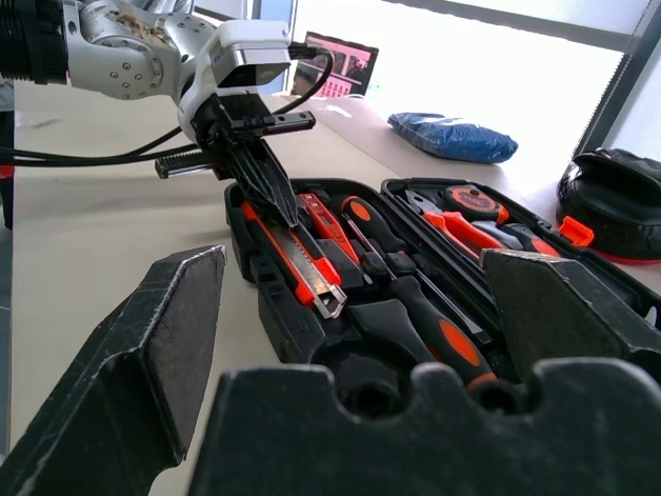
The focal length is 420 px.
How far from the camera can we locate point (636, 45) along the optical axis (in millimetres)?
753

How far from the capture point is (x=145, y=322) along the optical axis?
62 mm

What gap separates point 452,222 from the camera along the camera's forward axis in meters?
0.360

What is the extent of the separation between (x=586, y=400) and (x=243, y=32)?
0.880ft

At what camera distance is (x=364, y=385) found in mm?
54

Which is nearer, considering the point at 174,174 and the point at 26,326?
the point at 26,326

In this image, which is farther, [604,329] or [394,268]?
[394,268]

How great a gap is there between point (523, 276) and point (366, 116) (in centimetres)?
69.7

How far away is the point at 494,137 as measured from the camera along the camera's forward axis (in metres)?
0.611

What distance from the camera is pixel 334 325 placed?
0.747 feet

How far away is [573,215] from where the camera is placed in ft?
1.562

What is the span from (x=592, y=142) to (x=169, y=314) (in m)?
0.985

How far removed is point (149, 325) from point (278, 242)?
0.683ft

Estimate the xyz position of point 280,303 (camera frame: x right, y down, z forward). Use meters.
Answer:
(-0.028, 0.031, 0.231)

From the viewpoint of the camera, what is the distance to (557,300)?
7.3 centimetres

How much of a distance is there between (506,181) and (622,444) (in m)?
0.598

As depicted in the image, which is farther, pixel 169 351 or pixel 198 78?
pixel 198 78

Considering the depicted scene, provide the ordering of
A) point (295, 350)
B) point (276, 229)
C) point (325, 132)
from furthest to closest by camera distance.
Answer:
point (325, 132), point (276, 229), point (295, 350)

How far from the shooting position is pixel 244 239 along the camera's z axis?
0.880ft

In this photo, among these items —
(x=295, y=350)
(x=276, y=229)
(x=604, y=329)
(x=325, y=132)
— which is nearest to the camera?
(x=604, y=329)

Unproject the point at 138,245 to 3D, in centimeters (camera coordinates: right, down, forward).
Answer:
(-13.6, -0.2, 29.2)

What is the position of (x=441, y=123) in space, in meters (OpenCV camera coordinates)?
(0.162, -0.182, 0.607)

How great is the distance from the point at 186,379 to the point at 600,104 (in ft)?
3.349
